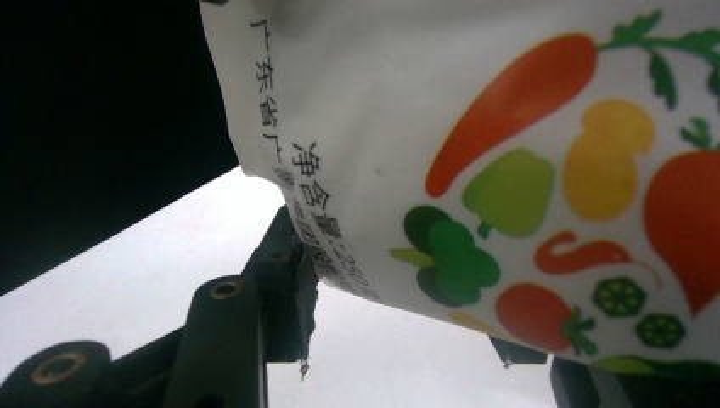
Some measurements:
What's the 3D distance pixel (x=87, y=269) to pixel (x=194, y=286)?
Around 12.4 centimetres.
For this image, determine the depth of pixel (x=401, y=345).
Around 21.0 centimetres.
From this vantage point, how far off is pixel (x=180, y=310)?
Around 26.4 centimetres.
